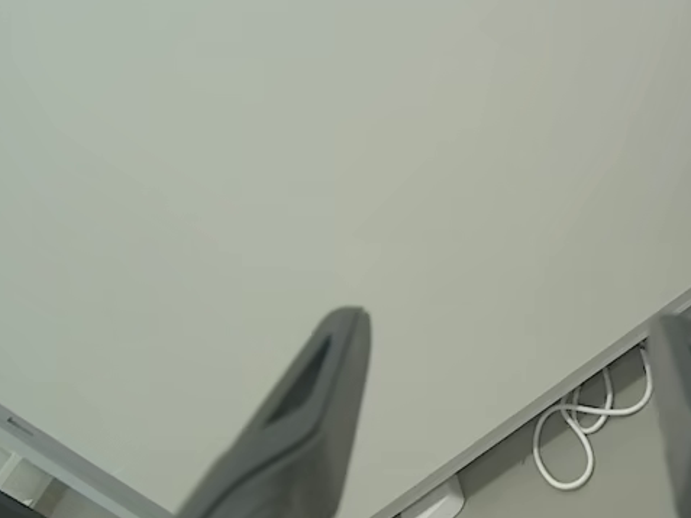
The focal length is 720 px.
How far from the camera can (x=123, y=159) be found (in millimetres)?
794

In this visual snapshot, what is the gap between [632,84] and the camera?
673 mm

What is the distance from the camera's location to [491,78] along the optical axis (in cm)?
69.5

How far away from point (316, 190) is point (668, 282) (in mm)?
409

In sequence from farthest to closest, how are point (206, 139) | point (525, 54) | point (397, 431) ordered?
1. point (397, 431)
2. point (206, 139)
3. point (525, 54)

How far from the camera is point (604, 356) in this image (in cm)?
81.7

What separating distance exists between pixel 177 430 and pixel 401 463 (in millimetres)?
288

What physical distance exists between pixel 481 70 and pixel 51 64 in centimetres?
41.1

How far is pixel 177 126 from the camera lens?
2.522 feet

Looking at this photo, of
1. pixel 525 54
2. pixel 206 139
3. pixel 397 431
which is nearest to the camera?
pixel 525 54

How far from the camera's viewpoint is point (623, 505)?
0.731 metres

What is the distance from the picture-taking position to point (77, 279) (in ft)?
2.864

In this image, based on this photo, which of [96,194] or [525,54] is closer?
[525,54]

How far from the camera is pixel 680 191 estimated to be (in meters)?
0.713

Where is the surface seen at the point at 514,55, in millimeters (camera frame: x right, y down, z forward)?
(162, -199, 680)

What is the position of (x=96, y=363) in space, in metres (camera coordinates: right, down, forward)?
(-0.291, 0.127, 0.926)

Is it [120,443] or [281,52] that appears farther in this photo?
[120,443]

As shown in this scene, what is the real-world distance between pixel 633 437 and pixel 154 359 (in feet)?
1.908

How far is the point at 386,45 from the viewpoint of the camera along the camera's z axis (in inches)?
27.49

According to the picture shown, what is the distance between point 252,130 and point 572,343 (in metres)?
0.431

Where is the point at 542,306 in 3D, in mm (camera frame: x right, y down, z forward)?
(226, 55, 801)

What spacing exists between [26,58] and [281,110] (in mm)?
240
